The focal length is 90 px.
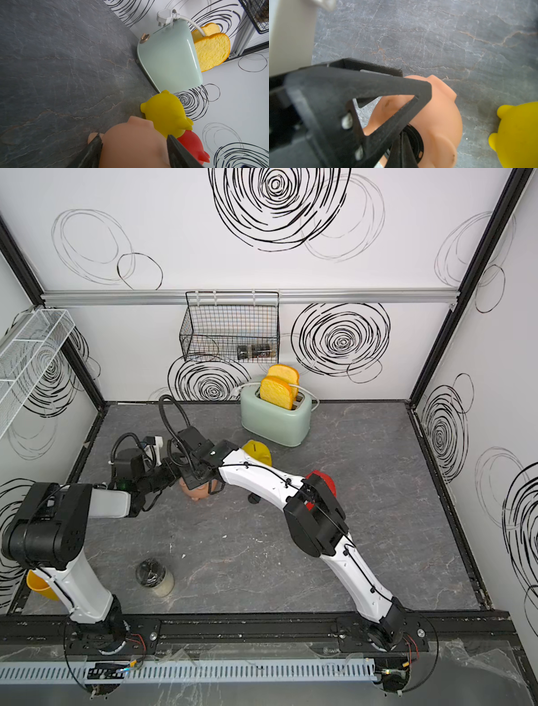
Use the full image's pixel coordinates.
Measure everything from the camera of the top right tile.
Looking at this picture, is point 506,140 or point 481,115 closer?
point 506,140

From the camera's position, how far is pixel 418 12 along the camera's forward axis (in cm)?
21.0

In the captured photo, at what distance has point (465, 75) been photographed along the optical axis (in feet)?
0.588

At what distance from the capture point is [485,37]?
18.3cm

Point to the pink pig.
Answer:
(440, 116)

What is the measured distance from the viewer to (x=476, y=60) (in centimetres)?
18.0

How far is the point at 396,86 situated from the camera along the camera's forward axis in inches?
2.41

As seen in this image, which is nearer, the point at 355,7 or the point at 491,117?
the point at 491,117

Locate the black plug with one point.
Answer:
[415, 139]

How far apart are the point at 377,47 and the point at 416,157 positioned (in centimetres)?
20.1

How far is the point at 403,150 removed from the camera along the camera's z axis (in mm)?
69

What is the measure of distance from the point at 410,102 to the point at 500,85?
195 millimetres

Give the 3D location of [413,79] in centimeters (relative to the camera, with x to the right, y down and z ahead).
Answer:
(0.9, -0.3, 6.9)

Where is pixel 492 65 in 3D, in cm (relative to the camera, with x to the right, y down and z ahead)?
(17.1, -3.2, 17.5)

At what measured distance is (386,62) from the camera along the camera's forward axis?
0.206m

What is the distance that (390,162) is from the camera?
60 millimetres

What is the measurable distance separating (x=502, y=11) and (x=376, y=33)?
0.853 ft

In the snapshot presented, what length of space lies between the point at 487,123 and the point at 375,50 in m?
0.254
